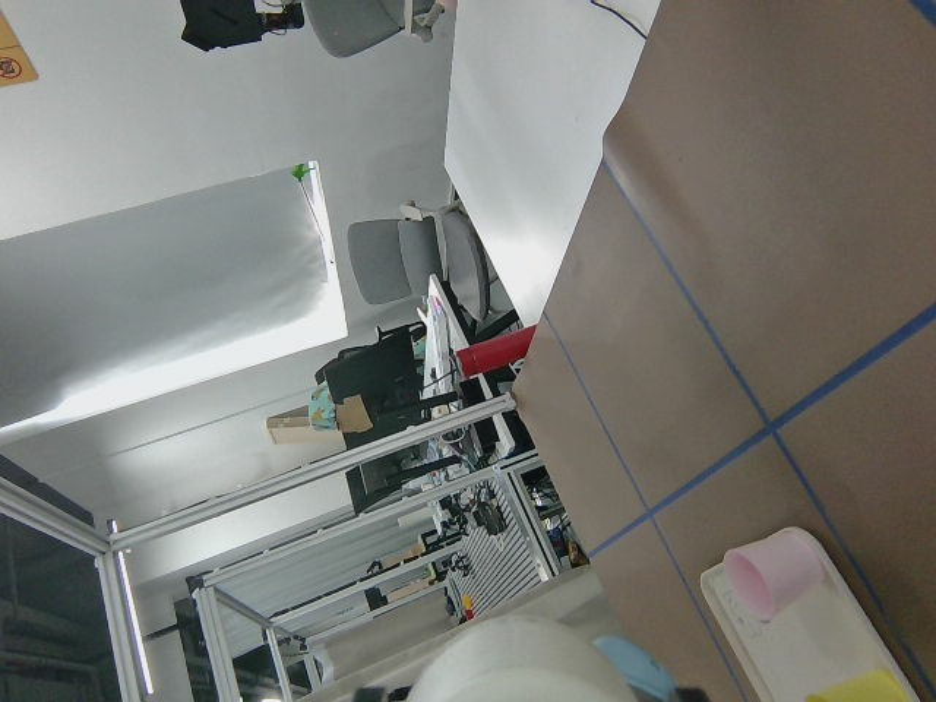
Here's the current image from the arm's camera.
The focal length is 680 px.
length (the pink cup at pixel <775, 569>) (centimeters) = 9.8
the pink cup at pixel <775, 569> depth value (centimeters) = 69.5
